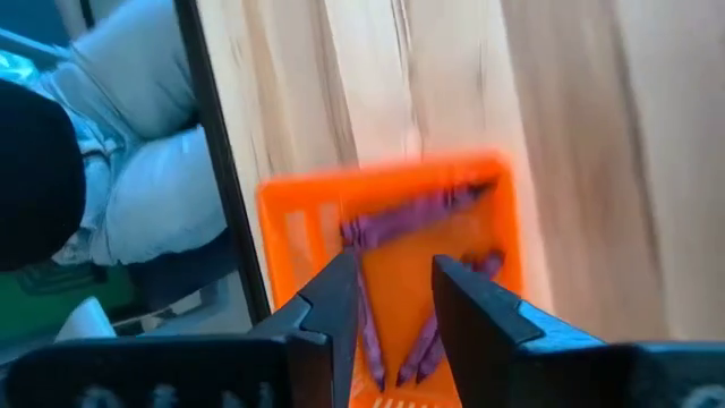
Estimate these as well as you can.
Express the location of the purple crayon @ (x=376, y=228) relative to the camera as a 3D vector in cm, with the axes being x right, y down, z forward. (0.4, 1.3, 19.6)
